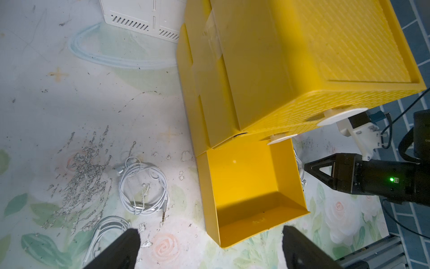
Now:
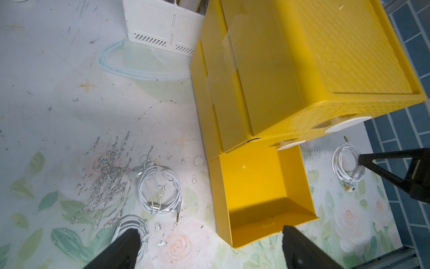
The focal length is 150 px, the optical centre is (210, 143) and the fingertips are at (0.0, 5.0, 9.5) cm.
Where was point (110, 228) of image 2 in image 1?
[89, 232]
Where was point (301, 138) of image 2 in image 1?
[293, 131]
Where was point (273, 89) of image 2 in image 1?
[260, 76]
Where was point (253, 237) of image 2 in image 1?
[244, 235]
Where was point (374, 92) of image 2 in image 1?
[372, 80]
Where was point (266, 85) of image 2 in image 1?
[253, 73]
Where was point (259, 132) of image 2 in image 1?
[246, 126]
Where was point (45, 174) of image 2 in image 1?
[11, 175]
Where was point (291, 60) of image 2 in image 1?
[280, 41]
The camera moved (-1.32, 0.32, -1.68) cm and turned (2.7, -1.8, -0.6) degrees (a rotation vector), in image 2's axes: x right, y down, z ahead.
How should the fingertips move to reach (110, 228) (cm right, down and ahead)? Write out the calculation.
In image 1: (89, 232)
Lens distortion: small
With the camera's turn undone = (89, 232) rotated by (-2.7, 1.8, 0.6) degrees = (92, 238)
Disparity in x = 92 - 110 = -18 px
Pixels from centre = 92 - 210 = -118 px
Depth = (focal length * move right - pixels from centre * move ahead) / disparity = (150 * (-1.32) - (-118) * (-1.68)) / (-18) = (-198 - 198.24) / (-18) = -396.24 / (-18) = 22.0 cm
Right of the camera ~ -14.6 cm
Down from the camera ~ 11.6 cm
Offset = (right, down, depth) - fingertips = (-14.6, 11.6, 22.0) - (0.0, 5.0, 9.5) = (-14.6, 6.6, 12.5) cm
Between the fingers? no
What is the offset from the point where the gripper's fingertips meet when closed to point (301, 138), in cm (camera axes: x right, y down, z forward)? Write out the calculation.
In image 1: (293, 131)
Lens distortion: small
With the camera's turn undone = (293, 131) rotated by (-2.7, 1.8, 0.6) degrees = (299, 139)
Disparity in x = 299 - 301 = -2 px, too small to triangulate
Estimated depth ~ 23.2 cm
Right of the camera ~ 14.2 cm
Down from the camera ~ -0.9 cm
Offset = (right, down, depth) - fingertips = (14.2, -0.9, 23.2) - (0.0, 5.0, 9.5) = (14.2, -5.9, 13.7) cm
Between the fingers? no
